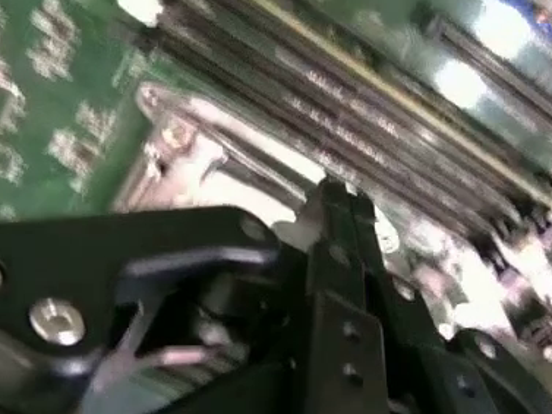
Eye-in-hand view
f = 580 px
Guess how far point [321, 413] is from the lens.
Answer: About 2.8 in
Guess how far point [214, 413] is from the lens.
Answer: About 2.8 in
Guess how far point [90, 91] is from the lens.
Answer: About 7.5 in
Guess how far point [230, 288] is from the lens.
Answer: About 4.2 in
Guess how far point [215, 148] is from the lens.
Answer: About 7.6 in
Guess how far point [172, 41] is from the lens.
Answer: About 7.0 in
